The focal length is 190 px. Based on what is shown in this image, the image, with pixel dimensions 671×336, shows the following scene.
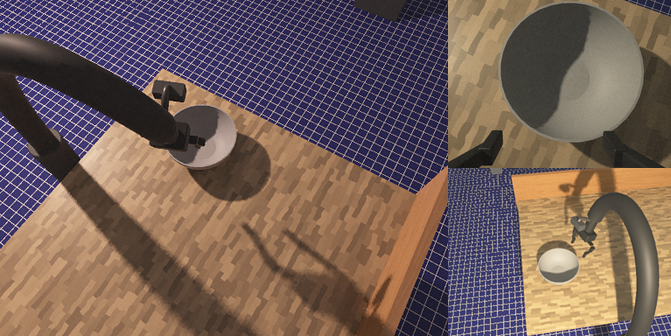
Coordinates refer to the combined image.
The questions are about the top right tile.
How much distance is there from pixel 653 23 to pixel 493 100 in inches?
11.38

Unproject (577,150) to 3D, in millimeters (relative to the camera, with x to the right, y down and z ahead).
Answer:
(26, 99, 286)

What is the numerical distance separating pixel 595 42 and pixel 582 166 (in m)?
0.185

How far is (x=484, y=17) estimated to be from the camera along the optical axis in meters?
0.319

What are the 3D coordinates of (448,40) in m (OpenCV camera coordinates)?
(-0.187, -0.072, 0.310)

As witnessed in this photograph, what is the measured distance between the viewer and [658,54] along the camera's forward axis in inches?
12.45

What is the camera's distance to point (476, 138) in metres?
0.284

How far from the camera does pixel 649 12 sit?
32.9cm

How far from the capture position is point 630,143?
291mm

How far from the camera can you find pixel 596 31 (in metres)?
0.285

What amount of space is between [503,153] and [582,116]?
0.428ft

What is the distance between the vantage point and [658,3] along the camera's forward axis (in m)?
1.070

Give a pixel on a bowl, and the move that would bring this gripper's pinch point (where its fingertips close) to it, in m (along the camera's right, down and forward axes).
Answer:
(570, 71), offset (0.023, -0.060, 0.158)

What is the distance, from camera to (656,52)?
0.317 m

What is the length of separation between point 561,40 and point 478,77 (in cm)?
14.6
